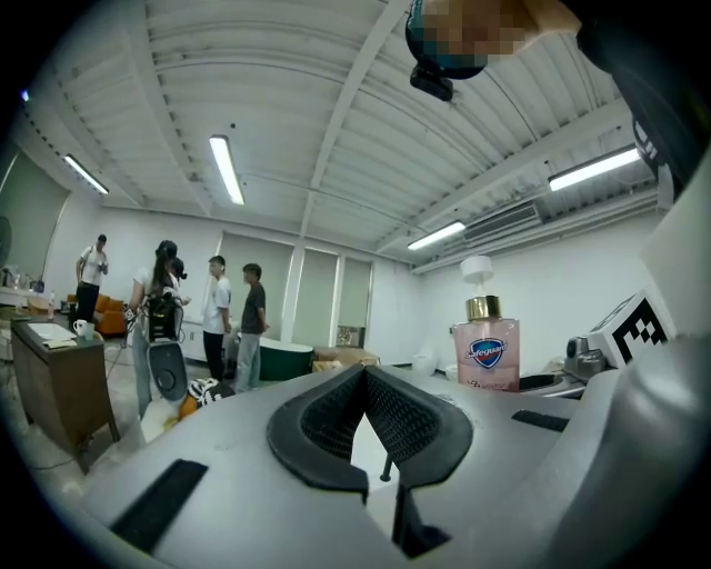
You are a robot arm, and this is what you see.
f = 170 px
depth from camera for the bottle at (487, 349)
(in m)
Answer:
I'd say 0.12 m.
